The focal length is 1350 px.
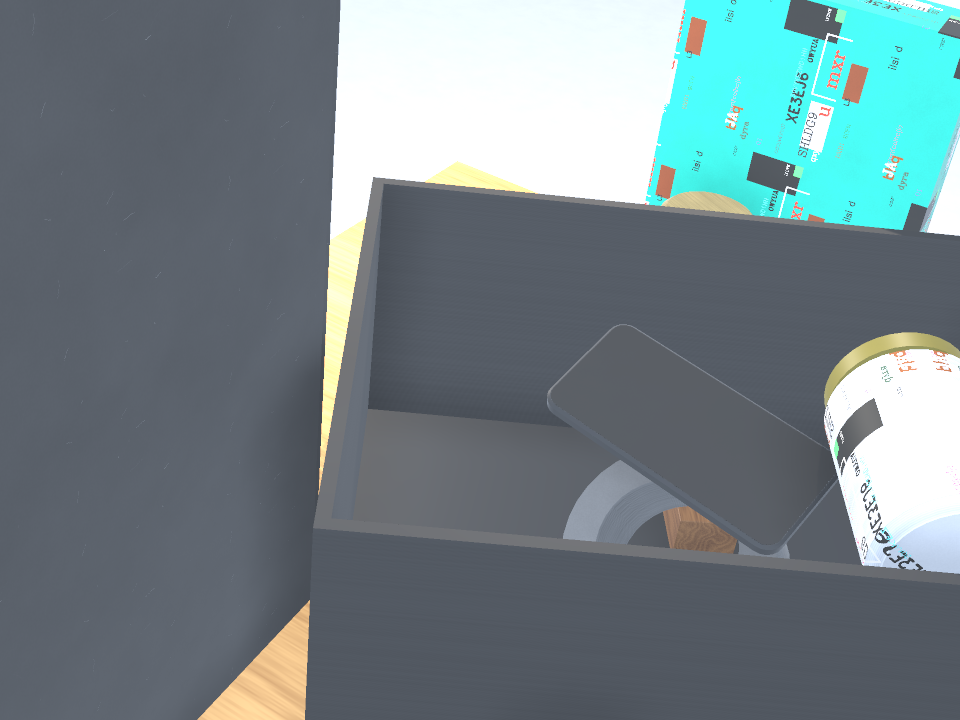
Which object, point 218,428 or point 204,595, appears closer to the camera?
point 218,428

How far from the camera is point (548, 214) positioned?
0.796 m

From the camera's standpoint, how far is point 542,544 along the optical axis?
1.816ft

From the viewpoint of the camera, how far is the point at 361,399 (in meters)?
0.757

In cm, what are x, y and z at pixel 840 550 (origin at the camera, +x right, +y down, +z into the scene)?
(21.9, 11.6, 81.9)

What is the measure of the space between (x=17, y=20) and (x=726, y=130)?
0.604 meters

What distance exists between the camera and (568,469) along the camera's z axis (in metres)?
0.854

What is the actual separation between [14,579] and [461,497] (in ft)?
1.201

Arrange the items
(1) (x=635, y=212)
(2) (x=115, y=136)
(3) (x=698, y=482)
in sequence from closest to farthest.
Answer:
(2) (x=115, y=136)
(3) (x=698, y=482)
(1) (x=635, y=212)

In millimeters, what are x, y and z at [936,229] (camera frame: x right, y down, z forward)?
(1069, -305, 3159)

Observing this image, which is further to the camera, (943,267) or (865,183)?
(865,183)

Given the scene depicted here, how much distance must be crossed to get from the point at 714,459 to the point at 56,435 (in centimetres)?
34.5

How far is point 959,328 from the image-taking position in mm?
838

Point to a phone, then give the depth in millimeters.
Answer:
(695, 438), 701 millimeters

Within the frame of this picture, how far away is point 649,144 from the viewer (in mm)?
3365

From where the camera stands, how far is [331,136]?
1.931 feet

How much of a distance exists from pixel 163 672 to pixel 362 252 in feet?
0.787

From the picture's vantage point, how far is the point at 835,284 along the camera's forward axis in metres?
0.821
